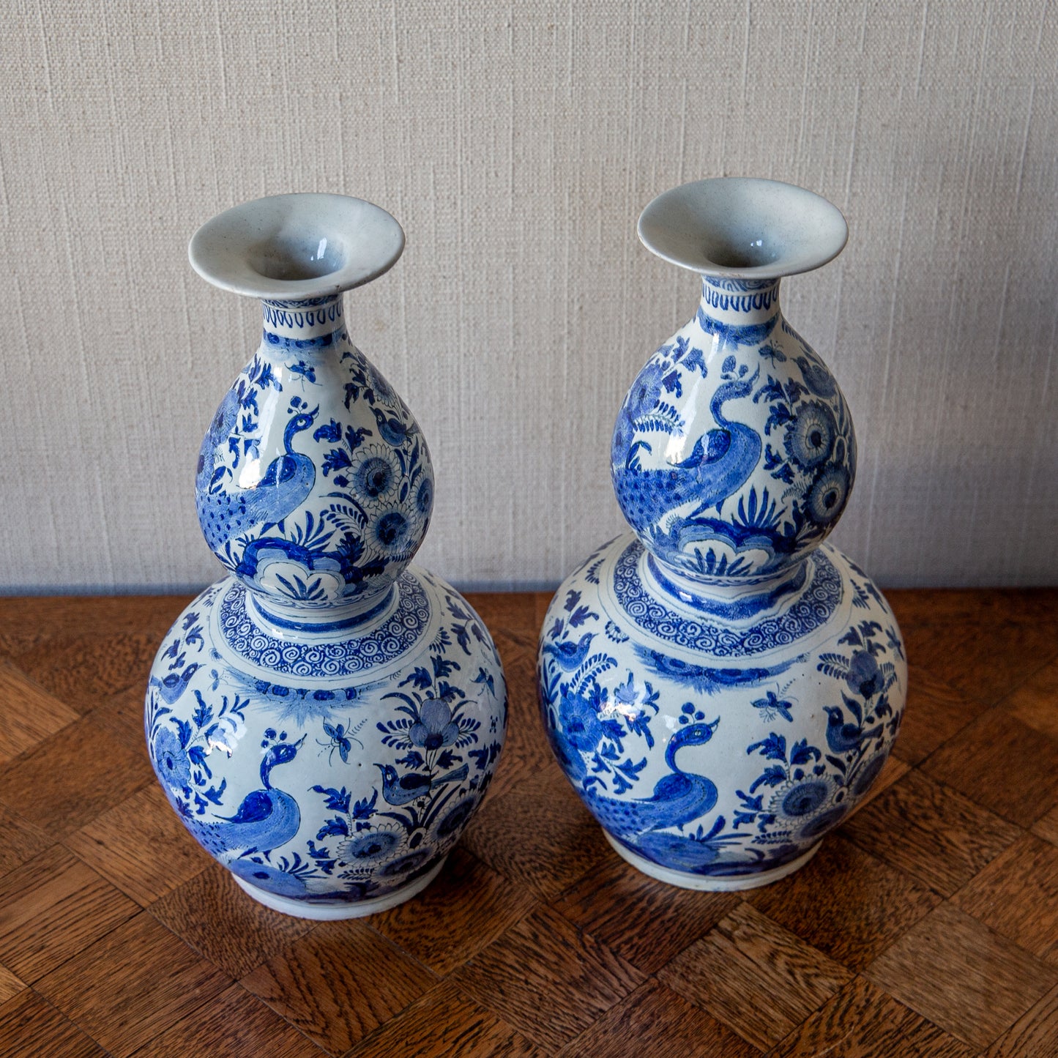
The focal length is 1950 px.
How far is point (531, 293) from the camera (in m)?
1.11
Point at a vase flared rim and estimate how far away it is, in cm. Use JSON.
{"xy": [743, 228], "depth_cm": 90.4}
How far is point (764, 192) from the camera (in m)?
0.90
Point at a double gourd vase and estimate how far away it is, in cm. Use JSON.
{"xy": [320, 597], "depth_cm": 89.7}
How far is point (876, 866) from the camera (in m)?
1.01
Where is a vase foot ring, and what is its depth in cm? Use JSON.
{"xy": [339, 908], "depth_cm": 97.8}
